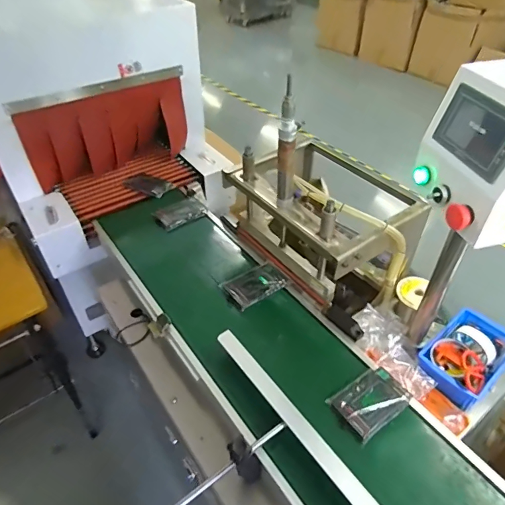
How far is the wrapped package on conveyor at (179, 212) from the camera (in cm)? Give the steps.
Edge pixels: (157, 223), (203, 204)
Actual span ≈ 14.7 cm
Span in pixels = √((203 - 157)² + (223 - 204)²) = 50 px
Focal length ≈ 400 px
Depth = focal length × actual span / span in pixels = 400 × 14.7 / 50 = 117.6 cm
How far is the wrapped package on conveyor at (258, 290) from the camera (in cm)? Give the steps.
Edge pixels: (229, 298), (279, 270)
Actual span ≈ 13.9 cm
Span in pixels = √((279 - 229)² + (298 - 270)²) = 57 px
Depth = focal length × actual span / span in pixels = 400 × 13.9 / 57 = 97.5 cm
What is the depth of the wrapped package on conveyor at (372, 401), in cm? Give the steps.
Edge pixels: (345, 421), (394, 378)
Actual span ≈ 12.2 cm
Span in pixels = √((394 - 345)² + (421 - 378)²) = 65 px
Depth = focal length × actual span / span in pixels = 400 × 12.2 / 65 = 75.1 cm
